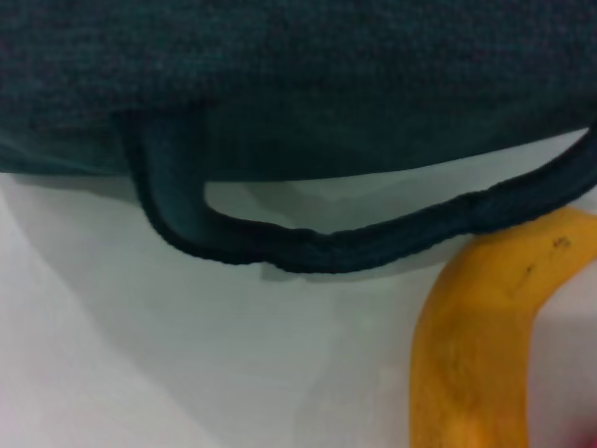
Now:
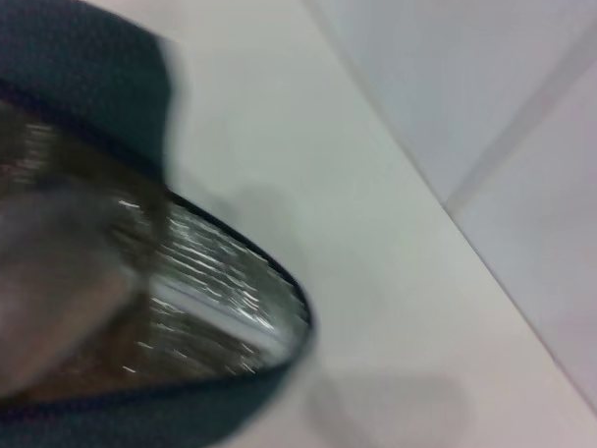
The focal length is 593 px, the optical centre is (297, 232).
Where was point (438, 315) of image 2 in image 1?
out of view
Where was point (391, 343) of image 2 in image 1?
out of view
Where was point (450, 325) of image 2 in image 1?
out of view
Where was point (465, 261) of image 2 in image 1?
out of view
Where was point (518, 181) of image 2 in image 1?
out of view
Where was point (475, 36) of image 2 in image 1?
out of view
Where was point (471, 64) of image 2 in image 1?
out of view
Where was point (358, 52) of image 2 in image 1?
out of view
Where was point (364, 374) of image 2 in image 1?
out of view
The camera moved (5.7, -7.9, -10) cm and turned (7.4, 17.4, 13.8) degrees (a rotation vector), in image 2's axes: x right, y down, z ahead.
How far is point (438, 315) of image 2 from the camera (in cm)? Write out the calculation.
In image 1: out of view, so can't triangulate
Estimated depth ≈ 41.8 cm
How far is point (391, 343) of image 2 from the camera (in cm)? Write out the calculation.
In image 1: out of view, so can't triangulate
Estimated depth ≈ 39.9 cm
